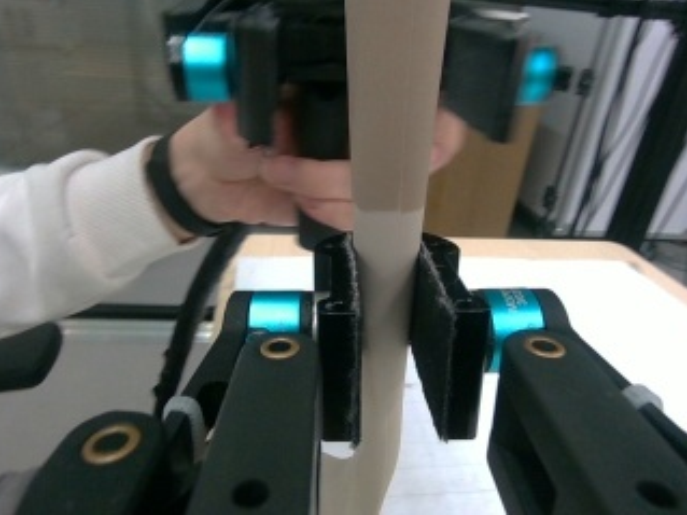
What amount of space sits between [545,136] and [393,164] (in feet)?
7.730

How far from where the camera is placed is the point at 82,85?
244.6 cm

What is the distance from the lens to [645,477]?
4.6 centimetres

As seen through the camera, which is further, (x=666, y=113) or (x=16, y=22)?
(x=16, y=22)

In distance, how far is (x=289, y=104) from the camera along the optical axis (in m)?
0.211

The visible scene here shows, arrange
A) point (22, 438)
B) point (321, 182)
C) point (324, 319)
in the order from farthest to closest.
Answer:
point (22, 438), point (321, 182), point (324, 319)

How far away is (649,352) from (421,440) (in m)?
0.267

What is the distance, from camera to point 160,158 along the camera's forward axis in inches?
9.97

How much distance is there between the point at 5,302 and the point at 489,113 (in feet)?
0.967

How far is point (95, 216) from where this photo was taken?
26.1 centimetres

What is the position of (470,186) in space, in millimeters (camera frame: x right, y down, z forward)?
(530, -297, 1966)

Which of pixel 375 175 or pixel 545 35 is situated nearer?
pixel 375 175

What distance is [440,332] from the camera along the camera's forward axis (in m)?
0.080

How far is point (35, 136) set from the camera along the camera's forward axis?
8.301ft

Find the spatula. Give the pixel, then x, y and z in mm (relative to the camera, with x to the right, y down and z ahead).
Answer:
[395, 128], at (8, -21, 75)

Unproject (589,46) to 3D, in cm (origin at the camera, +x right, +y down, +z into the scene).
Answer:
(97.3, -83.8, 186.2)

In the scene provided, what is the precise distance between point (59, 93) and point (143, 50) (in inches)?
20.23

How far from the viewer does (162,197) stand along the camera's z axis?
0.256 meters
